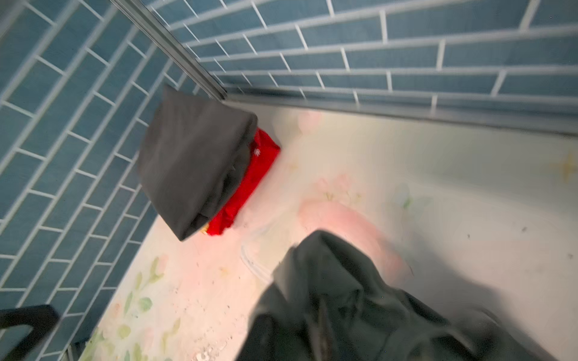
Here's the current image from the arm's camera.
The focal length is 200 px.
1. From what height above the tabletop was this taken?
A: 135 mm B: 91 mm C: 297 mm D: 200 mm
C
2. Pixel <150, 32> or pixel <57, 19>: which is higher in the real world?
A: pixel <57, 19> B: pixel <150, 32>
A
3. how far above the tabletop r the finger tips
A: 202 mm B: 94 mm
A
